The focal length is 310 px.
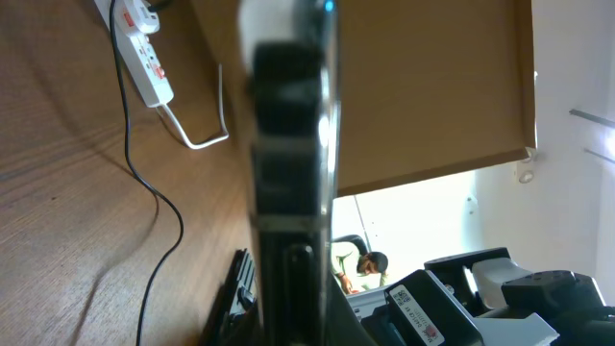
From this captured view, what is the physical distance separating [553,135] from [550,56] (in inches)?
28.00

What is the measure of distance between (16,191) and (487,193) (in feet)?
11.34

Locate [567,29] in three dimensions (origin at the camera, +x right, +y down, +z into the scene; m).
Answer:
(2.052, -1.143, 2.443)

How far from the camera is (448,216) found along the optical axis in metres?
3.16

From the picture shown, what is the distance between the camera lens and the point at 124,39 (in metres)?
0.45

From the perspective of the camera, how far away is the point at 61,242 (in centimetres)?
29.8

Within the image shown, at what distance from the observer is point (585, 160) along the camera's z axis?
2.82 meters

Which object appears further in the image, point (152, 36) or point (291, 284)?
point (152, 36)

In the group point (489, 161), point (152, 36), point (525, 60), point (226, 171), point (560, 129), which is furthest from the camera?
point (560, 129)

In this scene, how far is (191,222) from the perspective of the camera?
52.9cm

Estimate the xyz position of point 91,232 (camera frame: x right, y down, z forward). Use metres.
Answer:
(-0.233, 0.063, 0.333)

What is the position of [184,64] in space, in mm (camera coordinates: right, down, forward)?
(-260, -230, 656)

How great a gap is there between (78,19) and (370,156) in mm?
710

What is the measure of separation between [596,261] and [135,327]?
14.044 ft

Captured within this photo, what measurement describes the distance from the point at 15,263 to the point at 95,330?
0.10m

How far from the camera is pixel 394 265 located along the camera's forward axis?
334.7 centimetres

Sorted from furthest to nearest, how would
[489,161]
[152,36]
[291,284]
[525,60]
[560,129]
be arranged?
[560,129] > [489,161] > [525,60] > [152,36] > [291,284]

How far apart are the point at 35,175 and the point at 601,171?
3912mm

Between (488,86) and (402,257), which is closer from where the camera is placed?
(488,86)

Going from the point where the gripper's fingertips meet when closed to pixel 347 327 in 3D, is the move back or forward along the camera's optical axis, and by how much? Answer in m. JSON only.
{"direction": "back", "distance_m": 0.035}

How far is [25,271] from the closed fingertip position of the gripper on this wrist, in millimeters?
295

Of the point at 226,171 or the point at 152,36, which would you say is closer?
the point at 152,36

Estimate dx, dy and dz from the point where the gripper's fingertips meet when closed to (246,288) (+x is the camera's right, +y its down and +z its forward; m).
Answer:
(-0.116, 0.184, 0.494)

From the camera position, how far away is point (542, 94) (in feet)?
8.77

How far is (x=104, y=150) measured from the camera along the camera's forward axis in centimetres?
38.1

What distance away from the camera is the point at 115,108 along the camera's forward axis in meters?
0.42

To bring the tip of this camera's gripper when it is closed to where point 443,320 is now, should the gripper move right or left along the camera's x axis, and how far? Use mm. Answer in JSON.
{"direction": "right", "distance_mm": 62}
